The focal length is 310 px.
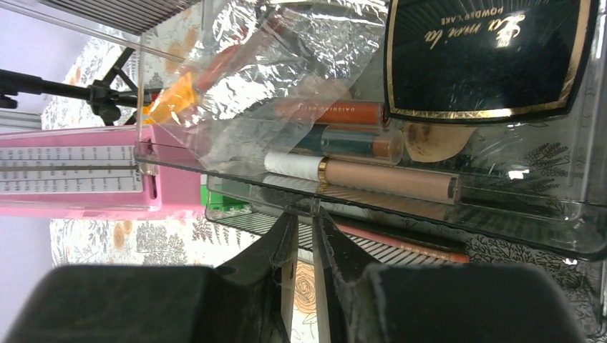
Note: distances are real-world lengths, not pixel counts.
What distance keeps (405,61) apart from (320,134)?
5.4cm

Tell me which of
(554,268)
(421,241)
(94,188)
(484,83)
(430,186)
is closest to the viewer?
(484,83)

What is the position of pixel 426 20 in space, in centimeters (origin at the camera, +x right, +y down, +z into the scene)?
(4.7, -6.0, 12.0)

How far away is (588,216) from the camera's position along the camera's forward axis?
0.479 ft

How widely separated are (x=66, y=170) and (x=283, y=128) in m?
0.183

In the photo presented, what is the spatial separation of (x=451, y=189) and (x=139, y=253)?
43.9cm

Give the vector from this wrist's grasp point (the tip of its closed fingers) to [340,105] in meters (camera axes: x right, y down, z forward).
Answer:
(0.018, -0.054, 0.008)

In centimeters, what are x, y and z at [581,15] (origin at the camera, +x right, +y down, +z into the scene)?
(8.1, -4.7, 9.1)

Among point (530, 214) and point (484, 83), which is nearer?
point (484, 83)

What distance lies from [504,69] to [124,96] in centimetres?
37.8

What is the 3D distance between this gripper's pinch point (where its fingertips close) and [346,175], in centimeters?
2.7

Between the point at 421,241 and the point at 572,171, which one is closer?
the point at 572,171

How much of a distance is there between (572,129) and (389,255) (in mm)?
120

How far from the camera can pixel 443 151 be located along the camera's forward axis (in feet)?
0.531

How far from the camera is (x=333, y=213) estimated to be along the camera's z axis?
234 millimetres

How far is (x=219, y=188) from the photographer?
0.886 ft

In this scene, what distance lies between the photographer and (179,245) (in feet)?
1.213

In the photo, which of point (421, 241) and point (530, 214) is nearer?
point (530, 214)

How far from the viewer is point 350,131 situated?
151 mm

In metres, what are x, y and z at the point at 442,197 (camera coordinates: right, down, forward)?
(0.058, 0.010, 0.130)

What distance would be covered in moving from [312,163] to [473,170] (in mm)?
95

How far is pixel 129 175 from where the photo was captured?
0.866 ft

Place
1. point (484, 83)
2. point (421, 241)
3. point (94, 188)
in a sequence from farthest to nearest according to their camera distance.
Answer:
point (94, 188) → point (421, 241) → point (484, 83)

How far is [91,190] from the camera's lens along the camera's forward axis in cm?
24.3

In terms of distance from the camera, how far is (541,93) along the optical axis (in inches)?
3.84

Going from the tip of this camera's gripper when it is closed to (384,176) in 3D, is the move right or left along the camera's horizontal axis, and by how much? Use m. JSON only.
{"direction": "right", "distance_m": 0.036}

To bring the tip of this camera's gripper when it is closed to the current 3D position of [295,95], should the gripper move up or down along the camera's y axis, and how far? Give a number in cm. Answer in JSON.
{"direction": "up", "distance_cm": 6.2}
